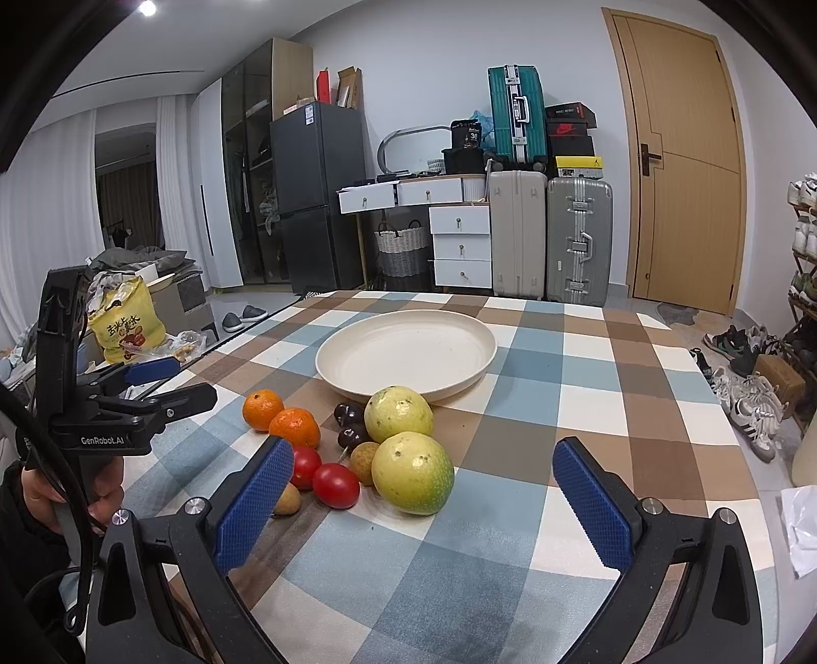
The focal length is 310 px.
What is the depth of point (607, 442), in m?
0.213
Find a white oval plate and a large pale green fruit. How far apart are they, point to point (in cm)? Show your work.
White oval plate: at (432, 351), depth ≈ 36.7 cm
Large pale green fruit: at (392, 411), depth ≈ 20.6 cm
Difference in the image plane ≈ 5.1 cm
Depth difference = 36.7 − 20.6 = 16.1 cm
Total distance = √(difference in the image plane² + depth difference²) = √(5.1² + 16.1²) = 16.9 cm
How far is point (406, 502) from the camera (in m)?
0.161
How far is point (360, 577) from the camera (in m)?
0.141
